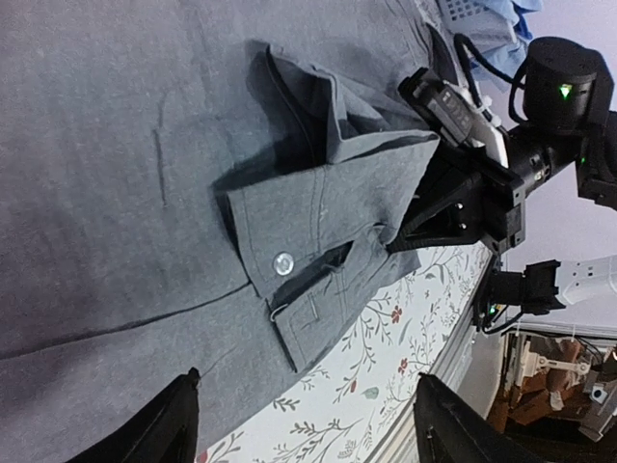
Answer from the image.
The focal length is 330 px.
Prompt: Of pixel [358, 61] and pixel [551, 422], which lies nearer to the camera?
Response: Of pixel [358, 61] and pixel [551, 422], the one in front from the camera's view is pixel [358, 61].

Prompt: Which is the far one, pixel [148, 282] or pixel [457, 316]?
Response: Between pixel [148, 282] and pixel [457, 316], the greater distance from the camera belongs to pixel [457, 316].

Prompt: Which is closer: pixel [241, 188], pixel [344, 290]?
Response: Of pixel [241, 188] and pixel [344, 290], the one in front from the camera's view is pixel [241, 188].

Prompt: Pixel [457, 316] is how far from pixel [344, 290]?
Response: The straight-line distance between pixel [344, 290] and pixel [457, 316] is 12.0 in.

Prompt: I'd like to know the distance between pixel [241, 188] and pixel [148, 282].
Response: The distance separating pixel [241, 188] and pixel [148, 282] is roughly 2.2 in.

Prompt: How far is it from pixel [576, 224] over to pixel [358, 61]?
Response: In the real scene, pixel [576, 224] and pixel [358, 61] are separated by 26.4 in, point to point.

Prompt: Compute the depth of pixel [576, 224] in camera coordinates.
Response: In this image, the depth of pixel [576, 224] is roughly 22.2 in.

